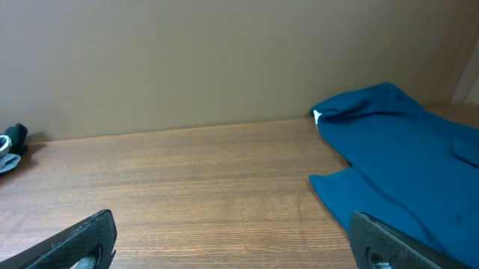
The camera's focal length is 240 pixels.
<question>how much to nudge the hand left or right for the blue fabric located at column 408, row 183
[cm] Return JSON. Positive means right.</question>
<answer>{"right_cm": 24.2}</answer>
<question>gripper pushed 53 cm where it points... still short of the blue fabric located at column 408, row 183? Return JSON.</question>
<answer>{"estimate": false}</answer>
